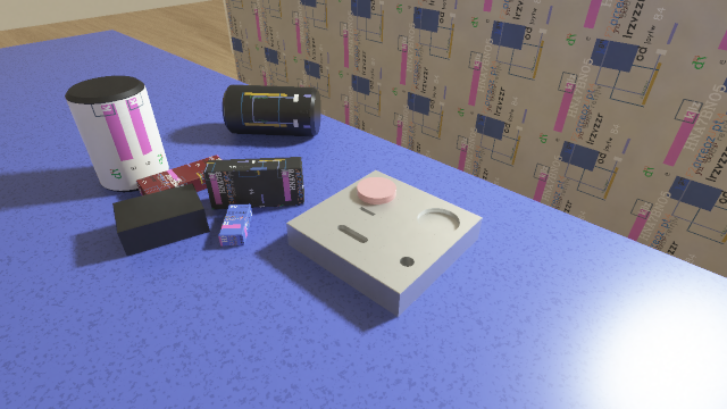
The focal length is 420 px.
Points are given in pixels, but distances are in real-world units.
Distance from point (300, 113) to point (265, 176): 14.8 cm
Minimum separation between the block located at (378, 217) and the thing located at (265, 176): 3.7 cm
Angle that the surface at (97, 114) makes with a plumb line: 0 deg
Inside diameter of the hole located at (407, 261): 1.2 cm
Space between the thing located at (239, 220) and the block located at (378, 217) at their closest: 4.2 cm
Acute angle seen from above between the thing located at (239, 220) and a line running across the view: 86 deg
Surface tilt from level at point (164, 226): 89 deg
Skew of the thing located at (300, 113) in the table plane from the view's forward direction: 87 deg
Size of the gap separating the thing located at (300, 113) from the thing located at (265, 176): 11.6 cm
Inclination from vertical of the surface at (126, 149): 0 deg
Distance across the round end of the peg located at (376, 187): 3.9 cm
